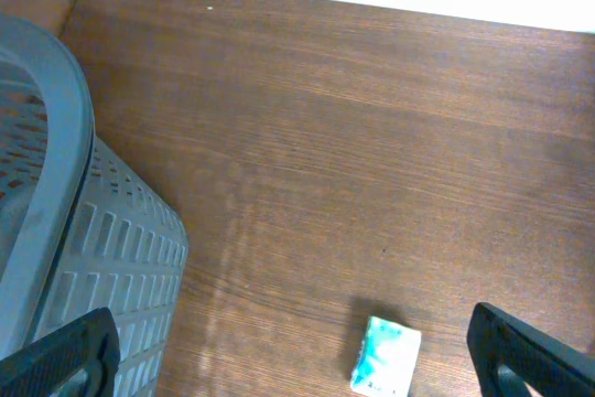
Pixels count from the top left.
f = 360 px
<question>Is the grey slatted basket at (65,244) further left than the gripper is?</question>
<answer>yes</answer>
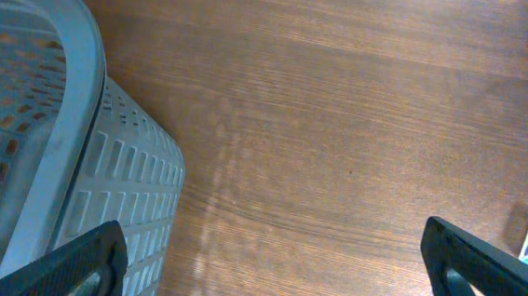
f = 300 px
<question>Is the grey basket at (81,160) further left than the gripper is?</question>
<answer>yes</answer>
